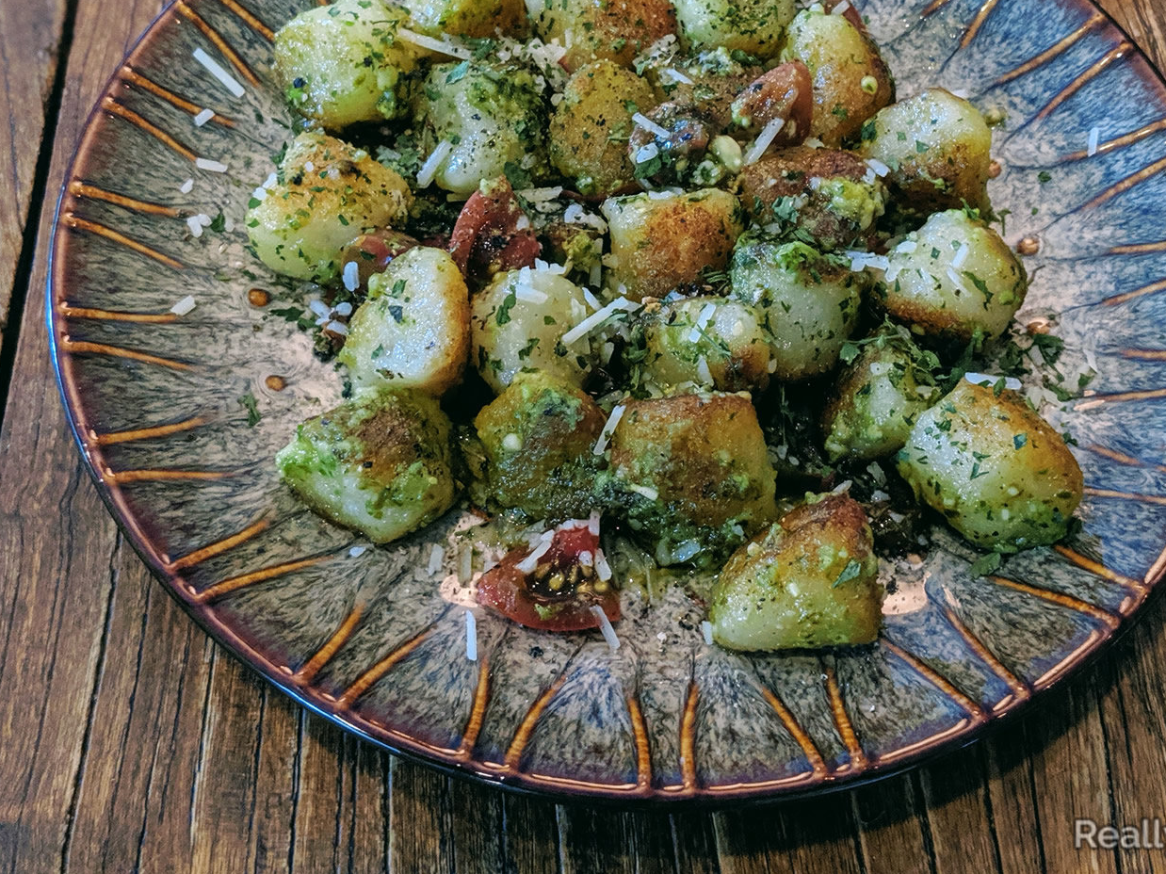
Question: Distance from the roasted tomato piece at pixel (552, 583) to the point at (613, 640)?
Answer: 0.013 m.

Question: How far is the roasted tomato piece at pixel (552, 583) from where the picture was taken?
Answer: 0.220 m.

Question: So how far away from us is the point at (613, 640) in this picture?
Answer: 0.218 m.

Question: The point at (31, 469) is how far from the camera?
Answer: 0.260 m.

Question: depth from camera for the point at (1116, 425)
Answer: 0.235 m.

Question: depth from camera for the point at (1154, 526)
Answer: 0.219 m.

